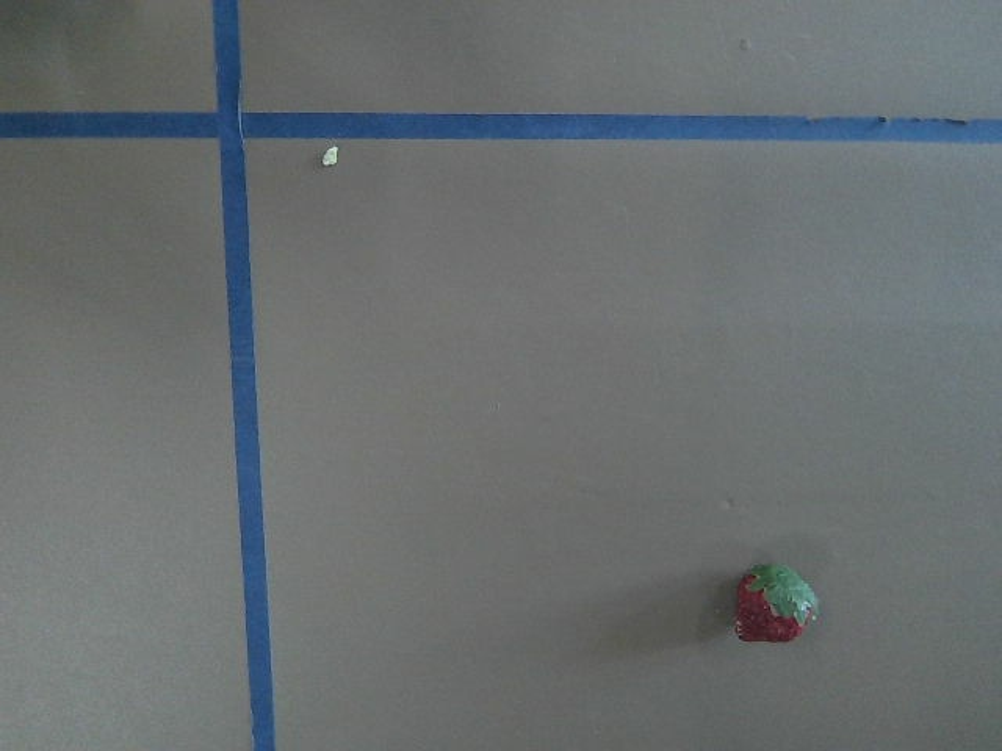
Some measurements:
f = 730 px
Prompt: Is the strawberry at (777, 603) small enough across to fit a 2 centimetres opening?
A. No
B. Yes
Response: A

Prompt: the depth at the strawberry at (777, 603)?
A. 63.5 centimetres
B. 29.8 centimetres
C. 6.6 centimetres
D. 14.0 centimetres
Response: B

